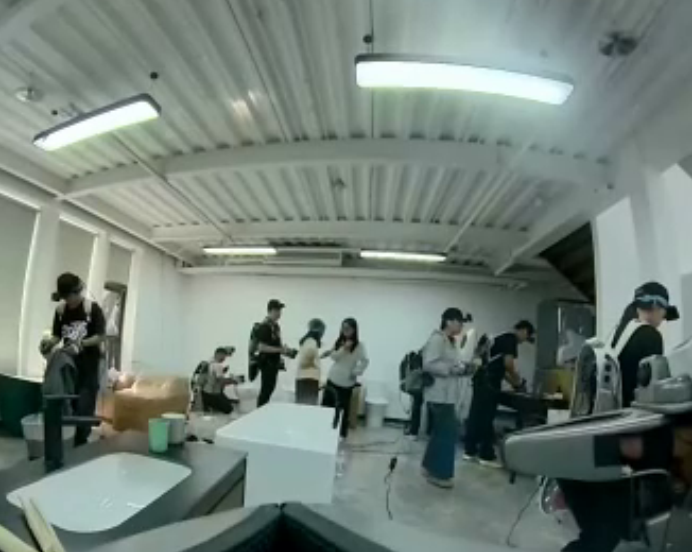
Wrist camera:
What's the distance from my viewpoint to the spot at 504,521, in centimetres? 189.0 centimetres.
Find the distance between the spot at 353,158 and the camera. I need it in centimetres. 271.8 centimetres.
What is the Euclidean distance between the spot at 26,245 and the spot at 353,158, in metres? 3.629 metres.
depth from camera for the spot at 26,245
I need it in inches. 102.3 inches.
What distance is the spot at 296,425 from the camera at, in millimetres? 2093 millimetres.
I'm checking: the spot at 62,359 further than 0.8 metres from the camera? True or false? True.
